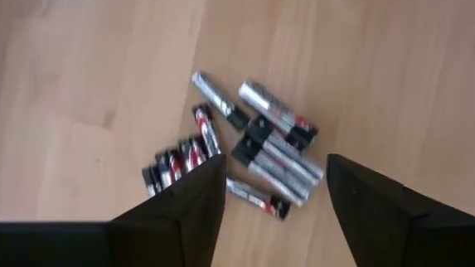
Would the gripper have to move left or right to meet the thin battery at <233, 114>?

My answer: left.

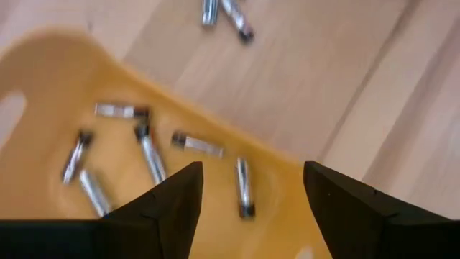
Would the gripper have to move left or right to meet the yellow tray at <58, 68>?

My answer: left.

